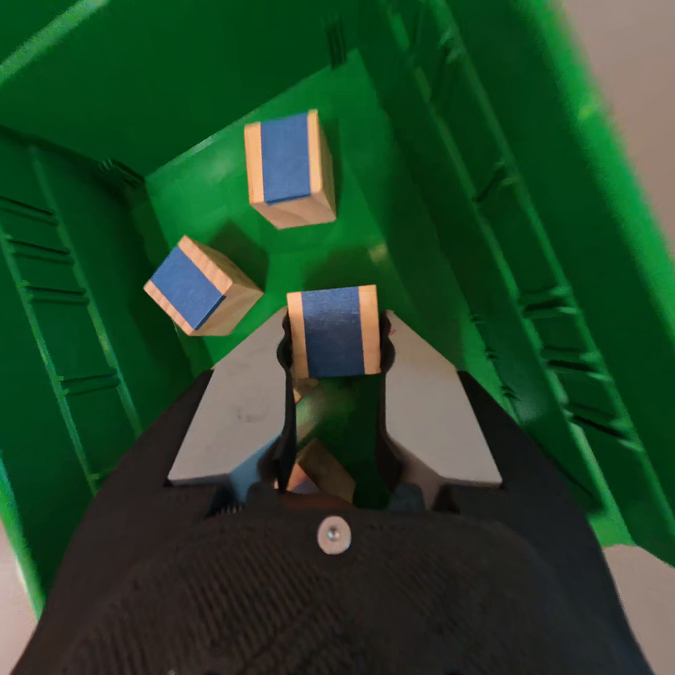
What depth does the camera see the green bin near (109, 91) at? [millimetres] -> The depth is 144 millimetres.
Can you tell how far the point at (338, 137) is from the camera? [millimetres] -> 176 millimetres, roughly.
How far does the camera sit from the point at (46, 8)? [millimetres] -> Its depth is about 115 millimetres.
is the point at (23, 45) behind the point at (146, 295) depth-wise -> no
